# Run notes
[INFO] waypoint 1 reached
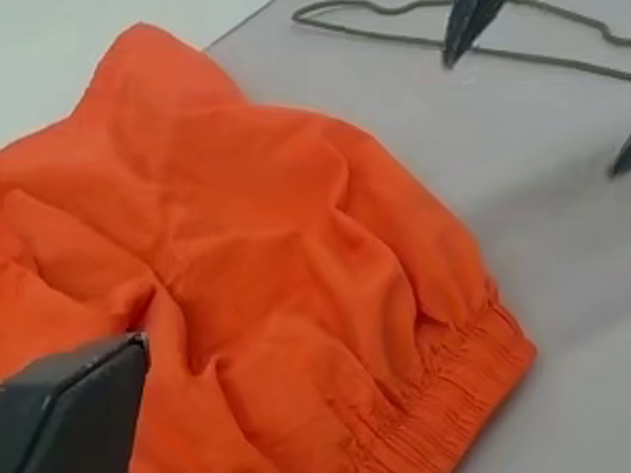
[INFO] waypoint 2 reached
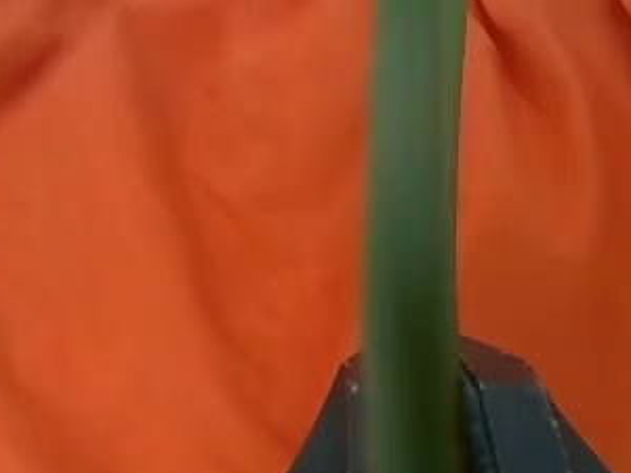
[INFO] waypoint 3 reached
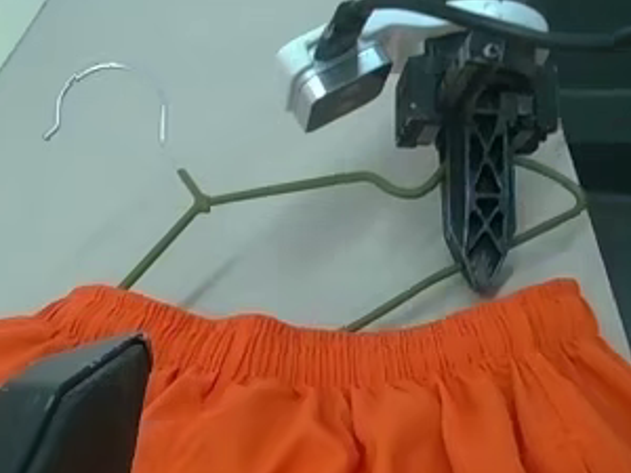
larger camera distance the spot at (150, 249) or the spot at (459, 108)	the spot at (150, 249)
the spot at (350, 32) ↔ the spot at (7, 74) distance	0.384 meters
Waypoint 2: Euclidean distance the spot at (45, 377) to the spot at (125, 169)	0.061 meters
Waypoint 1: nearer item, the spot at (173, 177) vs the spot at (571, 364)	the spot at (571, 364)
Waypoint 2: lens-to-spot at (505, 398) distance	0.071 meters
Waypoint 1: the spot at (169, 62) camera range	0.514 meters
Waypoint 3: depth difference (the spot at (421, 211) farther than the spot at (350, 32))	0.064 meters
